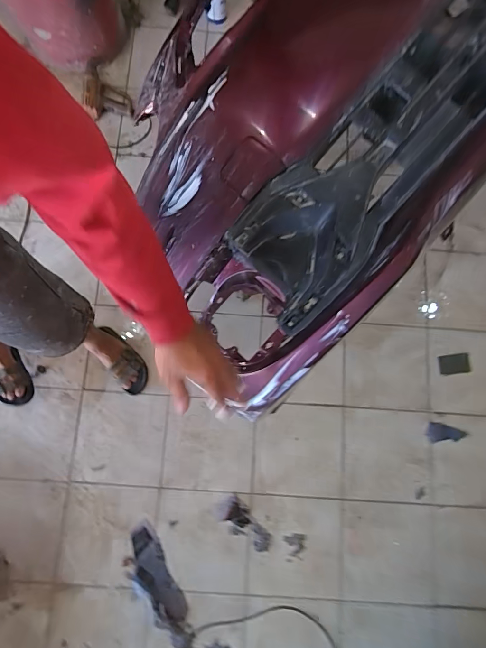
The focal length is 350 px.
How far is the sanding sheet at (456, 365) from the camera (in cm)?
124.9
